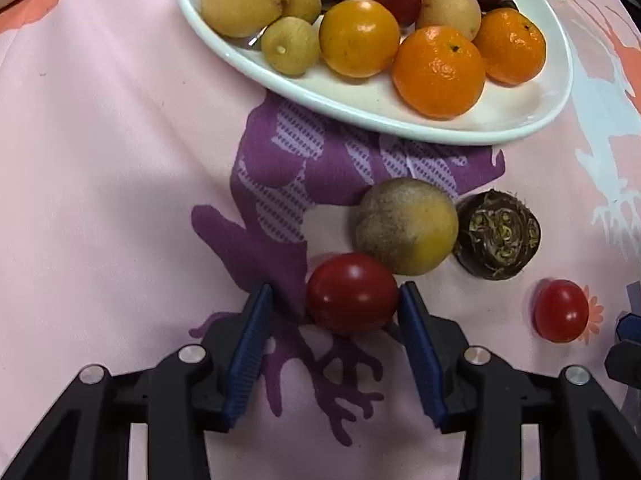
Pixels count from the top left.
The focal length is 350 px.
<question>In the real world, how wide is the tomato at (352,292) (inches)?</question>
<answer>1.2 inches</answer>
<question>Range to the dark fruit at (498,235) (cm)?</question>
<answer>13.7 centimeters</answer>
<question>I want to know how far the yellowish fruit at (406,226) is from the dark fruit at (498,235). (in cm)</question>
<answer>4.7 centimeters</answer>
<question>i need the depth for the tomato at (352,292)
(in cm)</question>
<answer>11.1 centimeters</answer>
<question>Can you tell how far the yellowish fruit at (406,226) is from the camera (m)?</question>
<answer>0.123 meters</answer>
